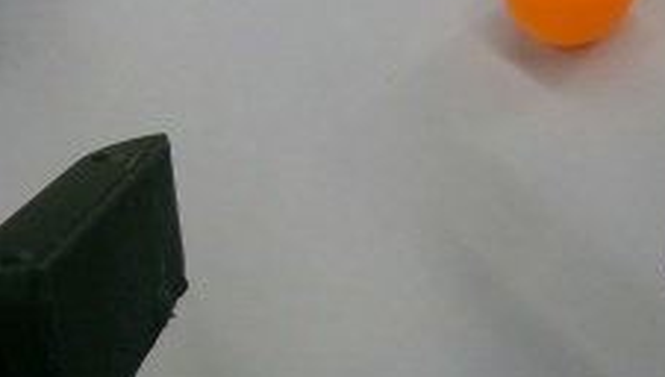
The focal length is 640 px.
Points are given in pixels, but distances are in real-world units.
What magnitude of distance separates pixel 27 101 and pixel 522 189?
195 mm

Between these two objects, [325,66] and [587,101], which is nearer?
[587,101]

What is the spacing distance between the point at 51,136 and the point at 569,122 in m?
0.186

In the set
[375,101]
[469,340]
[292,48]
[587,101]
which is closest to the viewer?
[469,340]

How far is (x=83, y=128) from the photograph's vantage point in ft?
0.806

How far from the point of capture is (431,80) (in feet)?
0.691

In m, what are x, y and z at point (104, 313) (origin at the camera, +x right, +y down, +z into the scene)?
(-0.027, 0.015, 0.079)

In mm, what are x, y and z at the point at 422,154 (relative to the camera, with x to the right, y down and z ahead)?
(28, -11, 199)

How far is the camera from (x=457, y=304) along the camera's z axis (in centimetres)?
17.3

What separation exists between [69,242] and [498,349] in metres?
0.122

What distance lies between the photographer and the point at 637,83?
7.40 inches

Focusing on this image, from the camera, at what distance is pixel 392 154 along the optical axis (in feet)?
0.662

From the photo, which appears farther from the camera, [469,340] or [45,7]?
[45,7]

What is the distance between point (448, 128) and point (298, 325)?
0.076 meters

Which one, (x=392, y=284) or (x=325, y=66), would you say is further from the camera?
(x=325, y=66)

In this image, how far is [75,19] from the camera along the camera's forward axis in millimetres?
279

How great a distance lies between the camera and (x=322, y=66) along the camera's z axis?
227mm

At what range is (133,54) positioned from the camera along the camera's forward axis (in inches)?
10.14

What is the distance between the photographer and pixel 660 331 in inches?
6.09

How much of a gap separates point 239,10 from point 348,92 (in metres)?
0.065

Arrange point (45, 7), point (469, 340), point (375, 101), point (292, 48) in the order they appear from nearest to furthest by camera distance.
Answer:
point (469, 340)
point (375, 101)
point (292, 48)
point (45, 7)

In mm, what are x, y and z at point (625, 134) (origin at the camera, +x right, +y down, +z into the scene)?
(86, -16, 182)

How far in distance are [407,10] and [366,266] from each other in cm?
9.8
